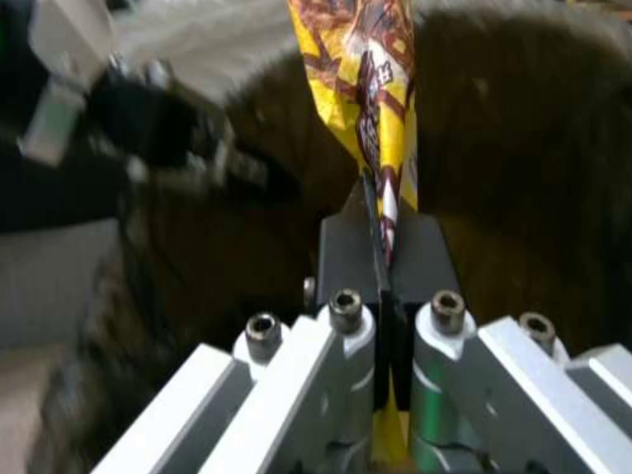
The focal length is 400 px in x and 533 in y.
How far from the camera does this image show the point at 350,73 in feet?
0.438

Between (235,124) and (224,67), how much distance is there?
542 millimetres

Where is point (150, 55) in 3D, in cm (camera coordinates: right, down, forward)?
(-26.5, -22.0, 65.5)

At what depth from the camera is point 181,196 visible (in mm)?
223

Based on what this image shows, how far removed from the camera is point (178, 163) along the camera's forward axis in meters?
0.215

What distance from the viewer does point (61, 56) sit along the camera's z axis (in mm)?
171

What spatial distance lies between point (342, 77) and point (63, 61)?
0.122 metres

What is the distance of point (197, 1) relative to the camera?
0.658 meters

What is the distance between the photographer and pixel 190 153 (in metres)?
0.217

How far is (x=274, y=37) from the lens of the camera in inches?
29.49

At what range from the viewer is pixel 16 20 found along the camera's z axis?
0.162 meters

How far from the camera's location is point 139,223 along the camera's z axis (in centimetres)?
20.8

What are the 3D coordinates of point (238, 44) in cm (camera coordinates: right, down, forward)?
(-13.9, -26.1, 72.2)

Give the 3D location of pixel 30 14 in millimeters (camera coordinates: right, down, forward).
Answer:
(-112, -66, 162)
